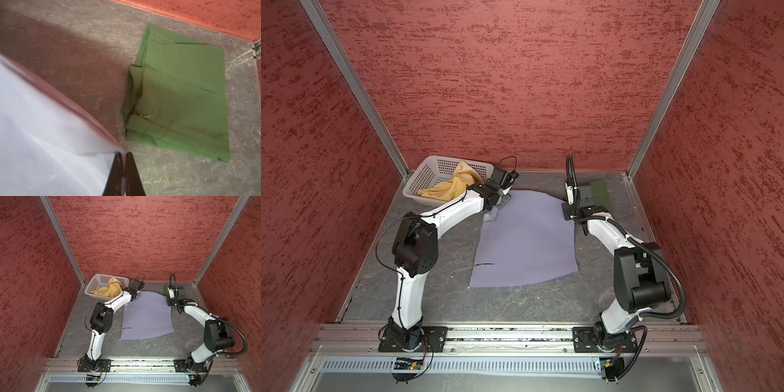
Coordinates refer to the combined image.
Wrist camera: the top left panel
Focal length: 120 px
**The green skirt at x=180, y=98 — depth in millimetres?**
246

**Judge whether point x=236, y=175 lies more than 430 millimetres away from the camera.**
No.

**What's the depth of point x=202, y=63 in this frame in millimetres?**
275

**Depth estimate for point x=105, y=11, please. In millimetres, please.**
314

**I'm trying to tell which is farther from the camera, point x=210, y=146 or point x=215, y=20.**
point x=215, y=20

**Estimate the distance between the camera and point x=151, y=85. In millimetres, please.**
241

**distance point x=210, y=146 and the green skirt at x=180, y=98
In millimetres, please.**
92

